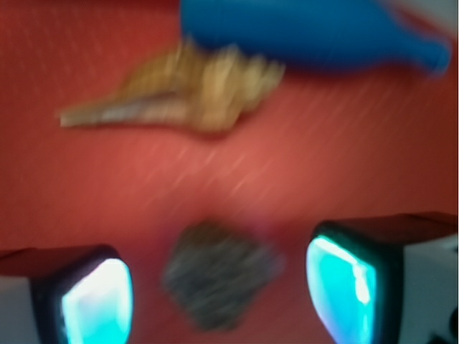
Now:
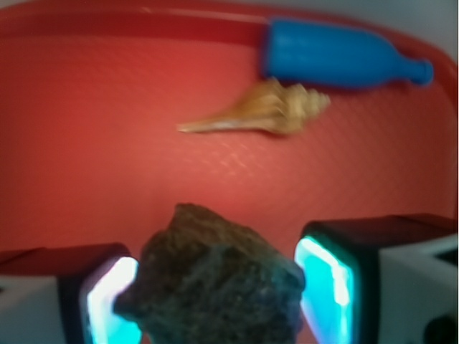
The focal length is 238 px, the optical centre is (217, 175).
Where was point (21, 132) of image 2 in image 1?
out of view
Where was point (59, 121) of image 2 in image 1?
out of view
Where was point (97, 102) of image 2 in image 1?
out of view
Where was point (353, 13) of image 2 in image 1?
out of view
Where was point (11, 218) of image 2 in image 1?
out of view
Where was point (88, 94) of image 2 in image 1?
out of view
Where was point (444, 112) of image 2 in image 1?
out of view
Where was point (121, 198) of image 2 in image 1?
out of view
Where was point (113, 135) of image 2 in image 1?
out of view
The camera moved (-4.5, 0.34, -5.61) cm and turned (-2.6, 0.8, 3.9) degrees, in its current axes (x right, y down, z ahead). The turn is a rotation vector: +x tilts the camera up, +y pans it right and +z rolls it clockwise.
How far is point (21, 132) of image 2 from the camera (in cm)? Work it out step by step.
Match in image 1: out of view, so can't triangulate
Depth by eye ≈ 14.4 cm
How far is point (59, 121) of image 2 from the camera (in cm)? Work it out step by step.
Match in image 1: out of view, so can't triangulate
Depth by eye ≈ 14.5 cm
